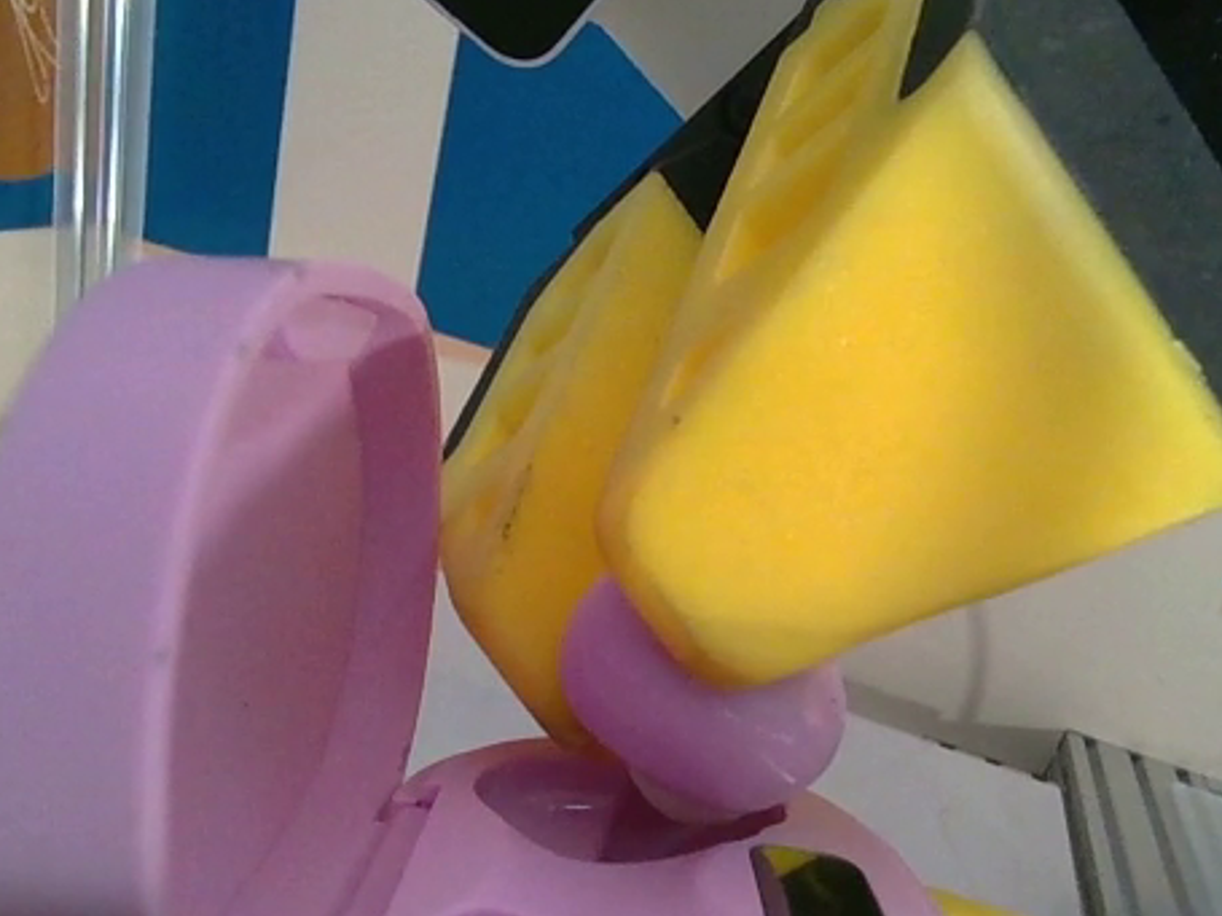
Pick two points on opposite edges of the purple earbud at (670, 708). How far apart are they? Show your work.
Real span ≈ 1.9 cm
Opposite edges: (561, 668), (827, 767)
Apparent span = √((827 - 561)² + (767 - 668)²) = 284 px
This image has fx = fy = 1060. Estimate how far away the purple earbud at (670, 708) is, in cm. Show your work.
Depth = focal length × real span / apparent span = 1060 × 1.9 / 284 = 7.1 cm
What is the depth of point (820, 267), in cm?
6.3
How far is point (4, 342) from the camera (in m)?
0.704
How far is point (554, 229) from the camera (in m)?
0.667
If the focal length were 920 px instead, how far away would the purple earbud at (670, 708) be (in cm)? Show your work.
Depth = focal length × real span / apparent span = 920 × 1.9 / 284 = 6.2 cm
